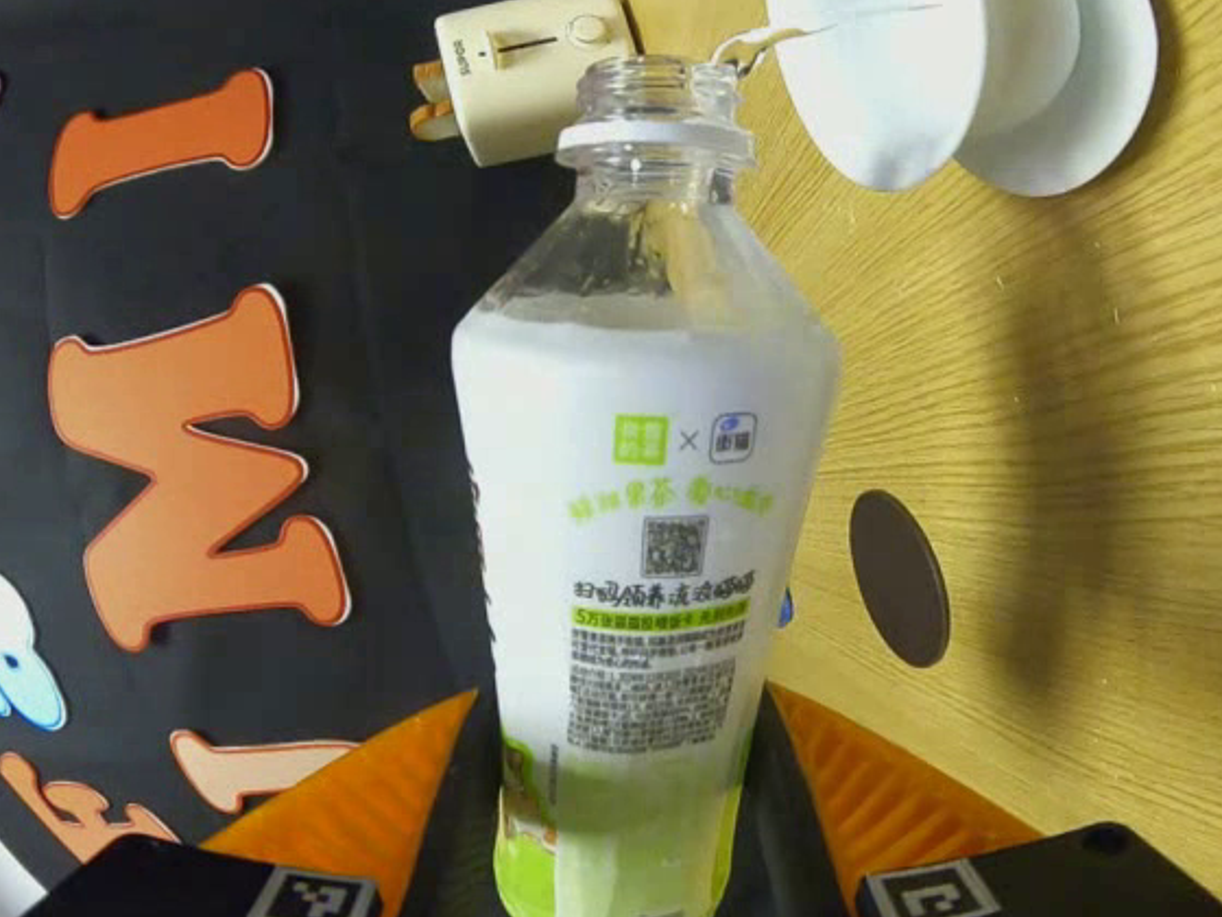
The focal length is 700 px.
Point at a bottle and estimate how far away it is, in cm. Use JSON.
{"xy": [644, 343], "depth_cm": 7.9}
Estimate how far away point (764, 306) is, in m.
0.087
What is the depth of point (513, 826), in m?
0.115
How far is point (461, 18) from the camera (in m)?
0.482
